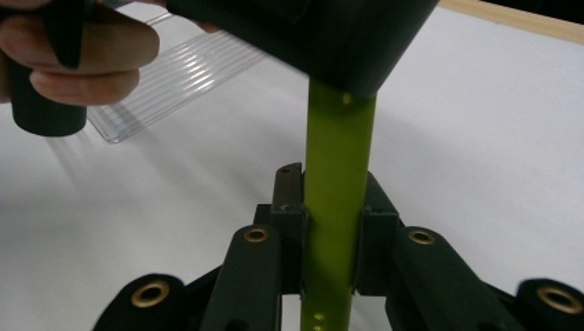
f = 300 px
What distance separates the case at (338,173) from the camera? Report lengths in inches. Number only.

2.9

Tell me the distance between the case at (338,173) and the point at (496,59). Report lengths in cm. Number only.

28.3

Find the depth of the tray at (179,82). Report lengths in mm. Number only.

288

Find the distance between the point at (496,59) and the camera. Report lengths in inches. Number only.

10.7

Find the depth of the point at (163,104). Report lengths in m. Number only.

0.269

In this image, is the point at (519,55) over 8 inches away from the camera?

yes

